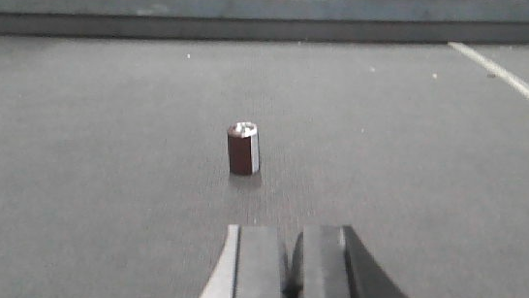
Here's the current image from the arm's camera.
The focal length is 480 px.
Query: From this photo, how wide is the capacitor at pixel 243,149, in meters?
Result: 0.030 meters
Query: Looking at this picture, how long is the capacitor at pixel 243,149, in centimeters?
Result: 5.3 centimeters
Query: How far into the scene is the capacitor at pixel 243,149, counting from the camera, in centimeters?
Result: 45.8 centimeters
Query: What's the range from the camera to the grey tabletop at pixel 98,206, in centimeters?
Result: 43.4 centimeters
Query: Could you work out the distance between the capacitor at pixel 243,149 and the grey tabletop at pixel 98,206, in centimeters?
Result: 13.8 centimeters
